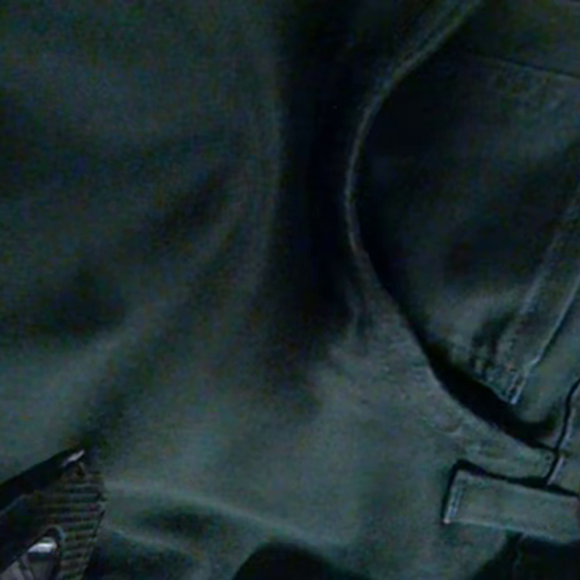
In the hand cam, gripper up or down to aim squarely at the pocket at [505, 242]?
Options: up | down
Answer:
up
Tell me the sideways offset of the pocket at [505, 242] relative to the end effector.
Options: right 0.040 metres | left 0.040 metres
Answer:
right 0.040 metres
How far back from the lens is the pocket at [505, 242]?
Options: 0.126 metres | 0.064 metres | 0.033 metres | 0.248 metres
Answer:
0.126 metres
